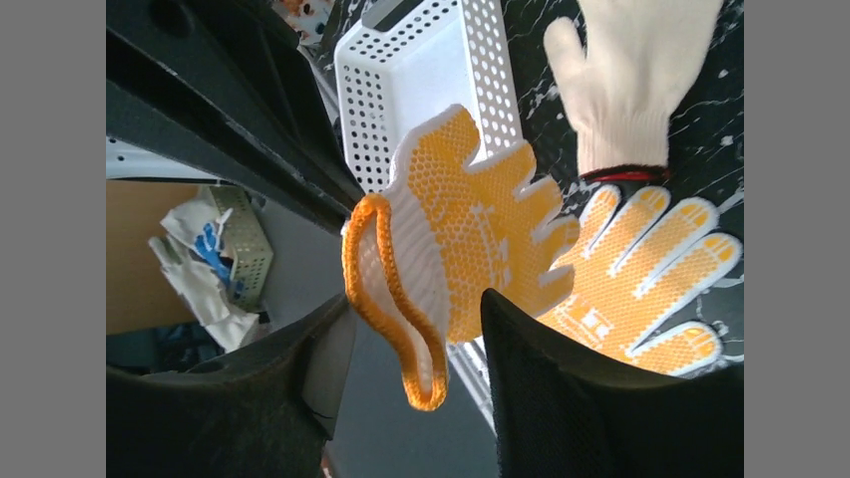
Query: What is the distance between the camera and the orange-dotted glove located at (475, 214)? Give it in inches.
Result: 6 in, roughly.
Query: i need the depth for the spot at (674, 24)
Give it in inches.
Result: Maybe 12 in.
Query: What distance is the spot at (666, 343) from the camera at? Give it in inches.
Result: Maybe 12 in.
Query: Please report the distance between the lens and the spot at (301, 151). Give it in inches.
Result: About 5 in from the camera.
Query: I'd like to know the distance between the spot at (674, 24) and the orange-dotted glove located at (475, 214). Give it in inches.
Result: Somewhere around 11 in.
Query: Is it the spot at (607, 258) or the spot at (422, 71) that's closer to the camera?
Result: Closer: the spot at (607, 258)
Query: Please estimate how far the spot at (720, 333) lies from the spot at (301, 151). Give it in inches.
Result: Estimated: 13 in.
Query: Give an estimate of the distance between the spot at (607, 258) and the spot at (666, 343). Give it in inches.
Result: It comes to 3 in.
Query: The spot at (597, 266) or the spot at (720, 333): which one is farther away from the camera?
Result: That would be the spot at (597, 266).
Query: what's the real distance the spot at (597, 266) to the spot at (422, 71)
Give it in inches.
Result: Roughly 13 in.
